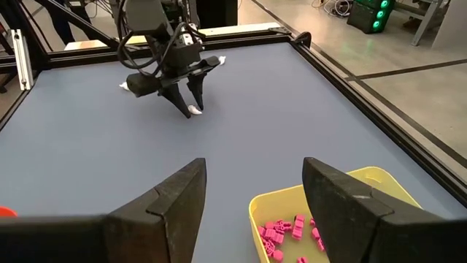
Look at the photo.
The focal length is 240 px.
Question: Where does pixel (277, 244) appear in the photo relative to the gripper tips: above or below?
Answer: below

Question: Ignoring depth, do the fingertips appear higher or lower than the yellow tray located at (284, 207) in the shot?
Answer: higher

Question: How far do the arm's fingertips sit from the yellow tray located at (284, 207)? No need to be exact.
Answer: about 0.21m

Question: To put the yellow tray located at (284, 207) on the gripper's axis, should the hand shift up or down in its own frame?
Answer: down

